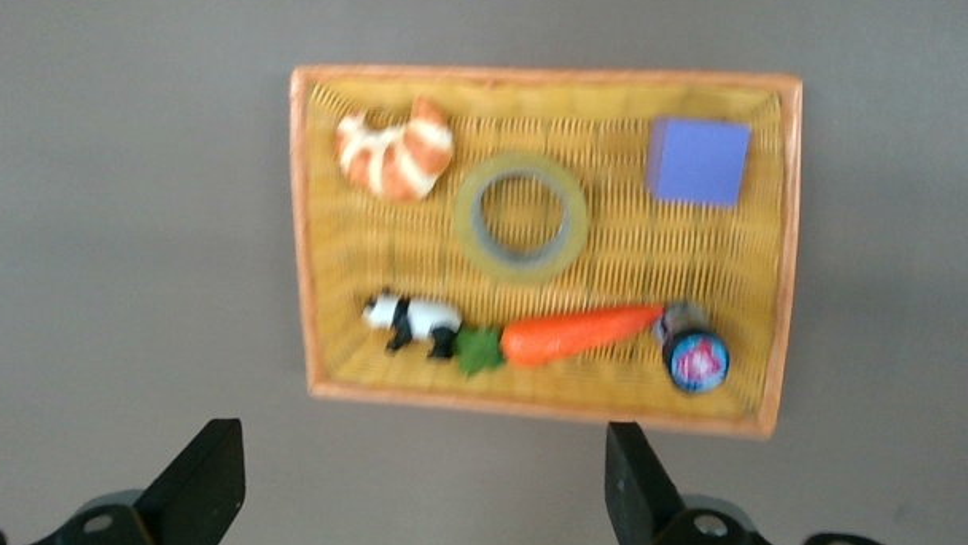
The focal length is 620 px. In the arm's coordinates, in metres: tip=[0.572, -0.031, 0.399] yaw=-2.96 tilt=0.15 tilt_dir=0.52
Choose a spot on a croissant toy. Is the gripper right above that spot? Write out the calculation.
Croissant toy: at (397, 163)
Going straight down, the gripper lands at: (516, 231)
Error right in the image: about -0.095 m
Error up in the image: about 0.065 m
Image right, in the arm's axes = (cos(yaw), sin(yaw)) = (cos(-2.96), sin(-2.96)) = (-0.984, -0.181)
Image up, in the arm's axes = (-sin(yaw), cos(yaw)) = (0.181, -0.984)
Move = error right * image right + error up * image up = -0.095 * (-0.984, -0.181) + 0.065 * (0.181, -0.984) = (0.105, -0.047) m
Goal = tip + move = (0.572, -0.031) + (0.105, -0.047) = (0.677, -0.078) m
Distance to move = sqrt(0.105^2 + (-0.047)^2) = 0.115 m
Lined up (within 0.02 m)? 0.115 >= 0.02, so no
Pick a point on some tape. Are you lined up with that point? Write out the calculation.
Tape: at (510, 265)
Going straight down, the gripper lands at: (516, 231)
Error right in the image: about -0.005 m
Error up in the image: about -0.026 m
Image right, in the arm's axes = (cos(yaw), sin(yaw)) = (cos(-2.96), sin(-2.96)) = (-0.984, -0.181)
Image up, in the arm's axes = (-sin(yaw), cos(yaw)) = (0.181, -0.984)
Move = error right * image right + error up * image up = -0.005 * (-0.984, -0.181) + (-0.026) * (0.181, -0.984) = (0.000, 0.026) m
Goal = tip + move = (0.572, -0.031) + (0.000, 0.026) = (0.572, -0.005) m
Distance to move = sqrt(0.000^2 + 0.026^2) = 0.026 m
Lined up (within 0.02 m)? 0.026 >= 0.02, so no
